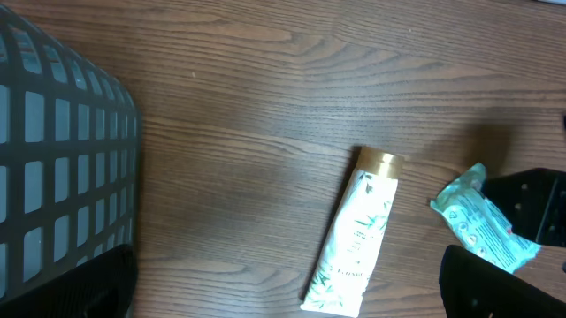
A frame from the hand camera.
Between the spot at [30, 99] and the spot at [187, 186], the one closer to the camera is the spot at [30, 99].
The spot at [453, 125] has a depth from the camera of 35cm.
The distance between the lens and the spot at [230, 283] is 35cm.
Comparing the spot at [154, 31] and the spot at [98, 176], the smaller distance from the camera belongs to the spot at [98, 176].
Along the camera's viewing axis, the spot at [393, 138] is 35cm out.
